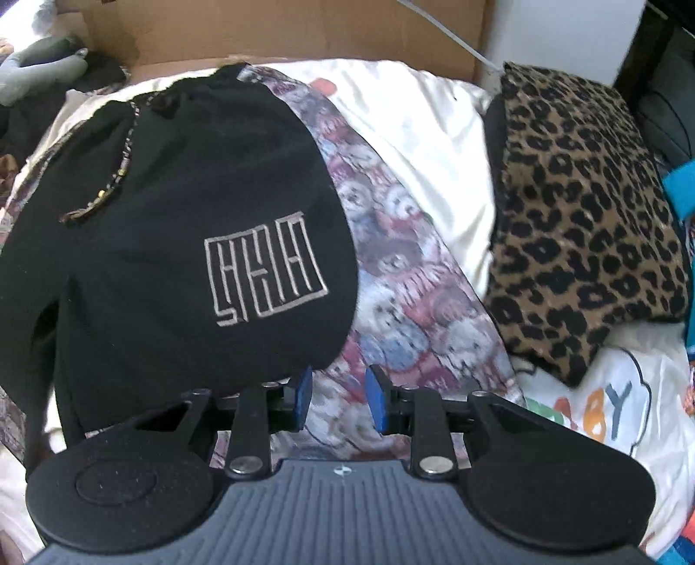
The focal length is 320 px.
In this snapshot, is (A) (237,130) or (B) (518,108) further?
(A) (237,130)

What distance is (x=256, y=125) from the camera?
0.303 meters

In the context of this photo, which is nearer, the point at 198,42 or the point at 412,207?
the point at 412,207

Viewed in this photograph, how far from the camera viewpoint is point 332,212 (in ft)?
0.857

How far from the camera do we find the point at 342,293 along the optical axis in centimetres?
23.2

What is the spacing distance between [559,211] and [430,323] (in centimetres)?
14.0

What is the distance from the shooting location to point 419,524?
4.3 centimetres

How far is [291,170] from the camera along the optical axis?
11.00 inches

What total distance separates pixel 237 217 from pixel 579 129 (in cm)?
32.4

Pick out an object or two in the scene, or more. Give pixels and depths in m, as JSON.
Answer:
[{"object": "bed", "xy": [413, 131], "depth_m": 0.315}, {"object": "patterned cloth", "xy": [391, 270], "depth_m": 0.238}]

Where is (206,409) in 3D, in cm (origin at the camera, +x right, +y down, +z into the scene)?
(-3.8, 3.2, 8.0)

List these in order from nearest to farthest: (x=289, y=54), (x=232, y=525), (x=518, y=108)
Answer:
1. (x=232, y=525)
2. (x=518, y=108)
3. (x=289, y=54)

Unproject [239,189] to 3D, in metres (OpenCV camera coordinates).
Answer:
(-0.095, -0.095, 0.272)

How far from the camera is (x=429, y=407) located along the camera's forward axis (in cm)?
8.5

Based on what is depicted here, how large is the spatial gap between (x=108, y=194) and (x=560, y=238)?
442 mm

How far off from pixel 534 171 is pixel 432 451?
0.768 feet

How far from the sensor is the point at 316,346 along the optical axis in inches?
8.61

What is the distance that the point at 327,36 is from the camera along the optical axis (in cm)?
39.5
